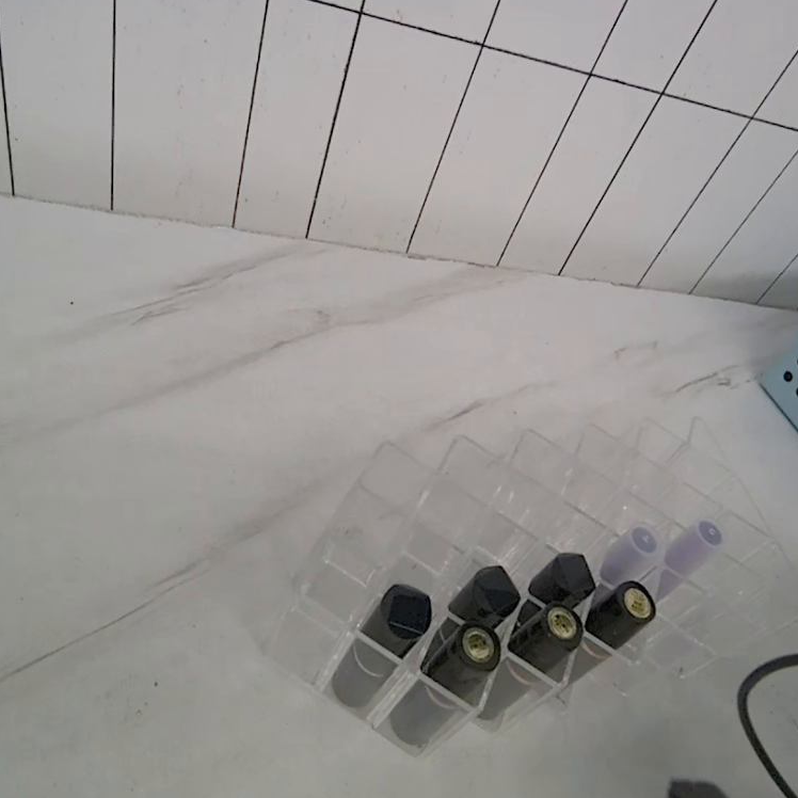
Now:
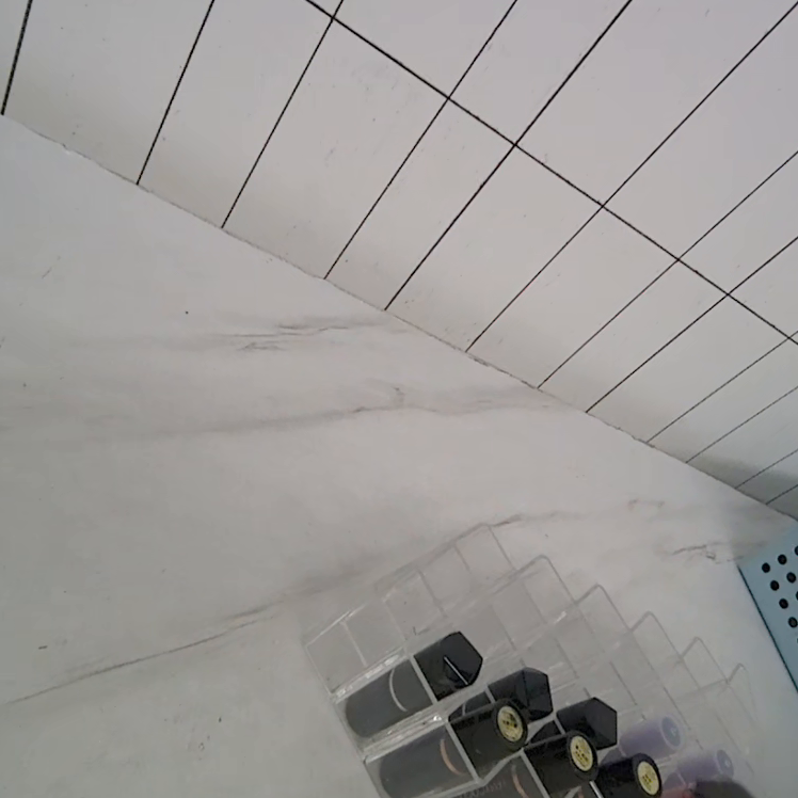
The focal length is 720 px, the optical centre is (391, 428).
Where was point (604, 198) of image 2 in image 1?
[481, 36]
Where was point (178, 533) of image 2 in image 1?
[91, 518]
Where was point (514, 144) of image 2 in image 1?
[360, 12]
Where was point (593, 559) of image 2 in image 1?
[576, 421]
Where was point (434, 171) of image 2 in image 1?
[290, 73]
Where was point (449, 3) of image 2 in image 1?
out of view
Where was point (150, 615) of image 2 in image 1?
[70, 602]
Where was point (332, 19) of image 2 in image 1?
out of view
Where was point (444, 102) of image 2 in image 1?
out of view
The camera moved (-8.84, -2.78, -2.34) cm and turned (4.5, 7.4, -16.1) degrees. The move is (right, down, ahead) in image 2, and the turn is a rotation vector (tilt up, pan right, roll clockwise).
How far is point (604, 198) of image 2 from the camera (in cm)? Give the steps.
Match in image 1: (481, 36)
Lens distortion: small, but non-square pixels can throw off triangulation
Depth by eye ≈ 46.7 cm
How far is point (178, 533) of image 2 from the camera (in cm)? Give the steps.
Match in image 1: (91, 518)
Lens distortion: small
Without the rotation = (91, 518) rotated by (-4.5, -7.4, 16.1) degrees = (-50, 476)
Disparity in x = -50 - 178 = -228 px
Pixels from centre = -50 - 391 = -441 px
Depth = (focal length * move right - pixels from centre * move ahead) / disparity = (720 * (-8.84) - (-441) * (-2.34)) / (-228) = (-6364.8 - 1031.94) / (-228) = -7396.74 / (-228) = 32.4 cm
